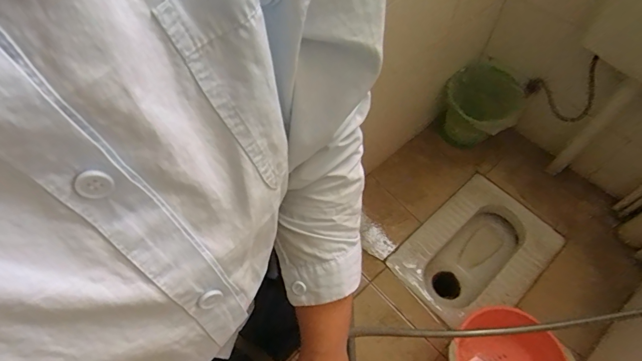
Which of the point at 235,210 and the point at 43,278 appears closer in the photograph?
the point at 43,278

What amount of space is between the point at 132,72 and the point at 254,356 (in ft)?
3.169

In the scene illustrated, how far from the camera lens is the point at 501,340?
1094 millimetres

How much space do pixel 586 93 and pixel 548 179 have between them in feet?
1.280

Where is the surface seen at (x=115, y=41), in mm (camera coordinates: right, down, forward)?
(-67, -45, 125)

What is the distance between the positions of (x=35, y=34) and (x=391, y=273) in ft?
3.890

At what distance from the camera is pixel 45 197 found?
136 mm

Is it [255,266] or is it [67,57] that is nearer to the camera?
[67,57]

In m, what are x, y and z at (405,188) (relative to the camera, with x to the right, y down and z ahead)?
(0.300, 0.030, 1.362)

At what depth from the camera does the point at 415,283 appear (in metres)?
1.226

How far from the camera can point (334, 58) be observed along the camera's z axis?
0.216 metres

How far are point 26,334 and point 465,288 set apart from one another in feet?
4.464

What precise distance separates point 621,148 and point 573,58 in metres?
0.341

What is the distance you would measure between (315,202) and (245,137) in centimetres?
14.0

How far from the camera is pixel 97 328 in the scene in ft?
0.538

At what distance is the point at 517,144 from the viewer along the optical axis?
4.745 ft

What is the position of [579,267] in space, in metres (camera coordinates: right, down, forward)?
(0.846, 0.285, 1.251)

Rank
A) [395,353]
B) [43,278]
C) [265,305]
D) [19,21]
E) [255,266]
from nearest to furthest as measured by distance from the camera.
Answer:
[19,21], [43,278], [255,266], [265,305], [395,353]

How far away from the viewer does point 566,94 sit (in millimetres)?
1172

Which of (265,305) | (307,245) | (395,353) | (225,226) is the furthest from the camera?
(395,353)

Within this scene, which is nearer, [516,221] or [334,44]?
[334,44]

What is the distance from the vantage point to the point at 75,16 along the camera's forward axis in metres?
0.115

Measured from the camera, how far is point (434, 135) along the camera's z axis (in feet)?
4.739
